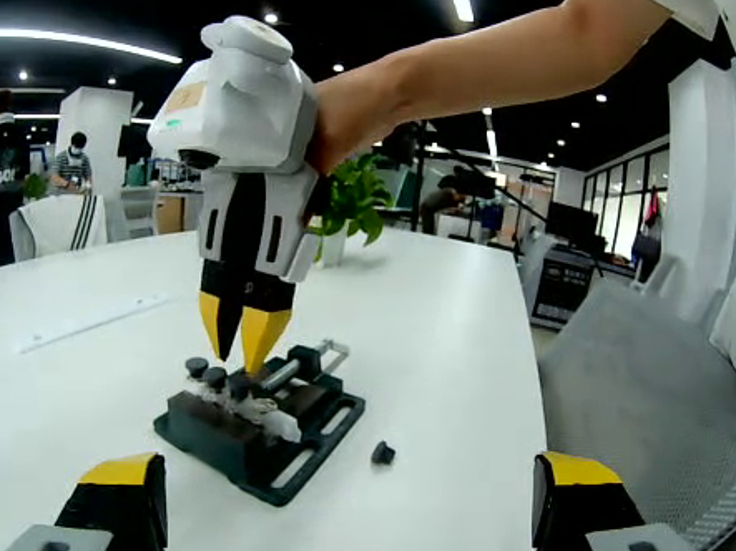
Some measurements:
### How much more remote from the camera is the spot at 128,412 than the spot at 474,50? [mm] Roughly is fine.
60 millimeters more distance.

### How much more remote from the camera is the spot at 133,140 than the spot at 595,57? [mm] Roughly is fine.
3034 millimeters more distance.

### How much more remote from the camera is the spot at 555,163 than the spot at 504,287? [mm] Roughly is fine.
4718 millimeters more distance.

### Quick one: depth of the spot at 150,374? [mm] Roughly is fine.
Its depth is about 310 millimeters.

### distance the spot at 150,374 and the spot at 555,163
[mm] Roughly is fine.
About 6901 millimeters.

### need distance the spot at 474,50 to the spot at 504,287
[mm] Roughly is fine.
Looks like 853 millimeters.

### What's the length of the vector from the spot at 128,412 to the spot at 595,57? [mm] Roughly is fine.
approx 474 millimeters

